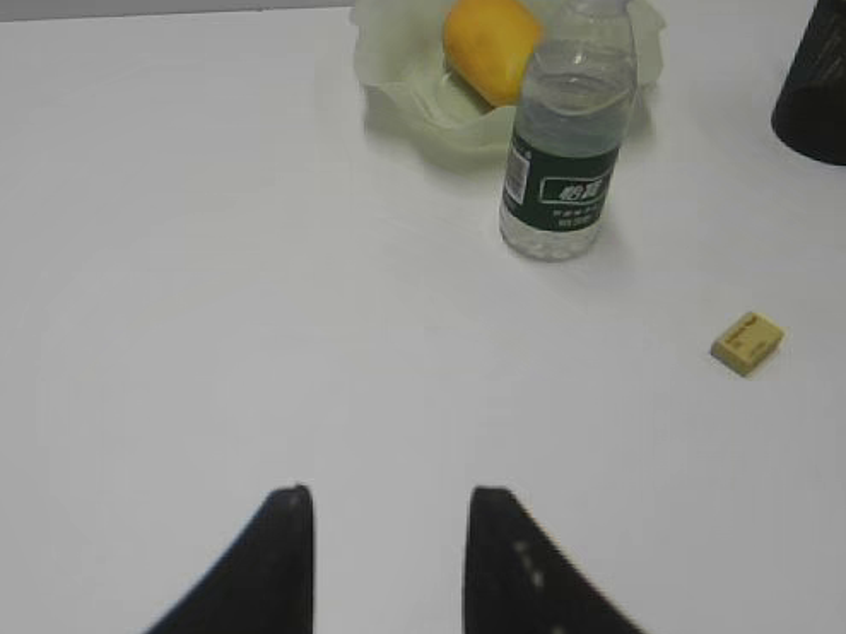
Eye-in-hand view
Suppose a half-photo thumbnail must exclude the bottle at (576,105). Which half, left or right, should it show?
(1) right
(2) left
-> 2
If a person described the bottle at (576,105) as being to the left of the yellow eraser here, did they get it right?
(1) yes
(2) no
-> 1
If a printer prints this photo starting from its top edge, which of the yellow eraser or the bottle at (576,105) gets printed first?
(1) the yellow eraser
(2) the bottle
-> 2
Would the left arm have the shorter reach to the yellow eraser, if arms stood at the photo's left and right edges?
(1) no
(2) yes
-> 1
